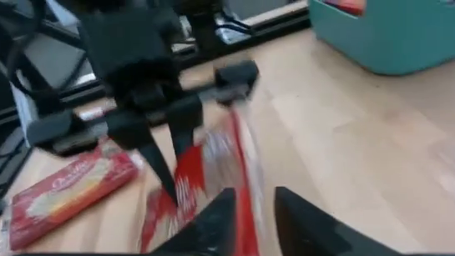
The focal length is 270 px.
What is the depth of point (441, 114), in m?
0.281
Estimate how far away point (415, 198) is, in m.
0.225
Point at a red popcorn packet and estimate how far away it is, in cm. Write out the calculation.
Location: (43, 207)
Edges: (3, 232), (126, 154)
Size in pixels = √((126 − 3)² + (232 − 154)²) = 146 px
Actual size ≈ 17.8 cm
Distance from the camera = focal length × actual size ÷ size in pixels = 270 × 17.8 ÷ 146 = 32.9 cm
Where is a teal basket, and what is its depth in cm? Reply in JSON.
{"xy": [408, 34], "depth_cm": 30.6}
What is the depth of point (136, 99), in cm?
20.0
